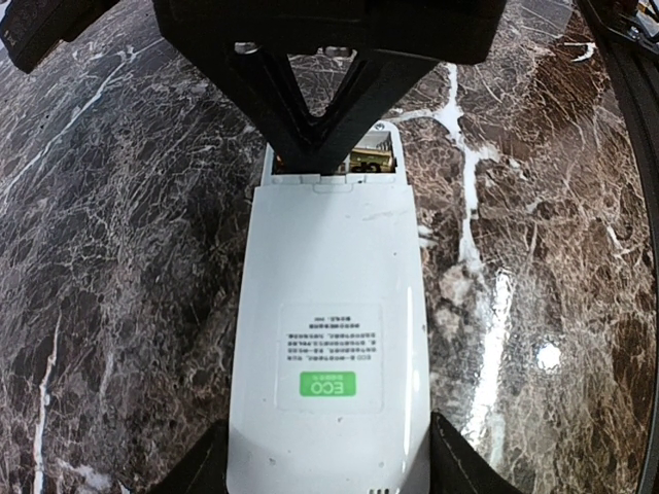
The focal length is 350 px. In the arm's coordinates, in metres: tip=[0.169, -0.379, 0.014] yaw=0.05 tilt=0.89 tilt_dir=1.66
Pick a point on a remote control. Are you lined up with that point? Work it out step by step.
Remote control: at (330, 340)
Spot straight below the gripper: (329, 435)
Error right in the image ≈ 0.001 m
Error up in the image ≈ 0.026 m
Image right, in the arm's axes = (cos(yaw), sin(yaw)) = (cos(0.05), sin(0.05)) = (0.999, 0.050)
Image up, in the arm's axes = (-sin(yaw), cos(yaw)) = (-0.050, 0.999)
Move = error right × image right + error up × image up = 0.001 × (0.999, 0.050) + 0.026 × (-0.050, 0.999) = (0.000, 0.026) m
Goal = tip + move = (0.169, -0.379) + (0.000, 0.026) = (0.169, -0.353) m
Distance to move = √(0.000² + 0.026²) = 0.026 m
Lined up (within 0.02 m)? 0.026 ≥ 0.02, so no
